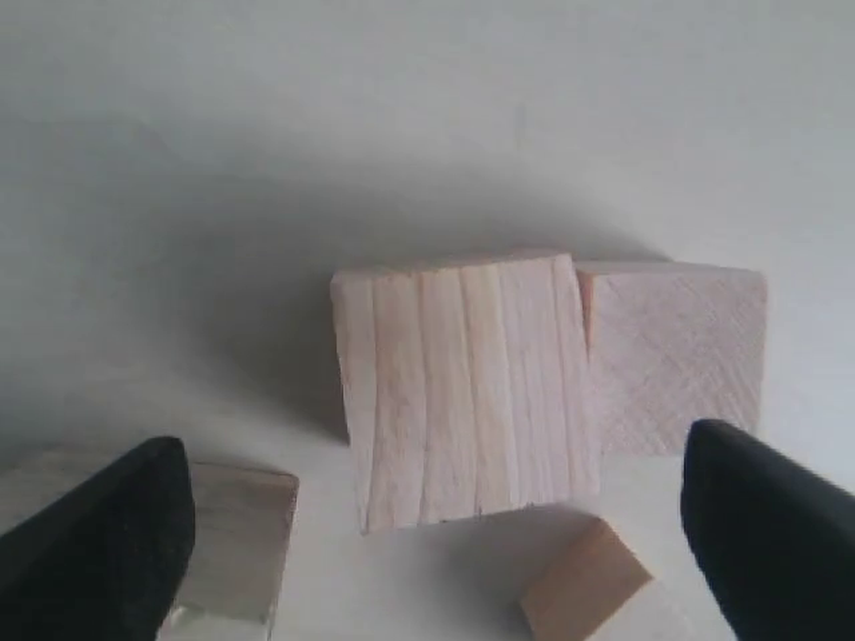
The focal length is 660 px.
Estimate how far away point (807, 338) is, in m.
0.231
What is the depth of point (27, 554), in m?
0.080
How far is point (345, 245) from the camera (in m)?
0.209
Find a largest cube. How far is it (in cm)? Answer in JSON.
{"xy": [461, 354], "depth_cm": 15.5}
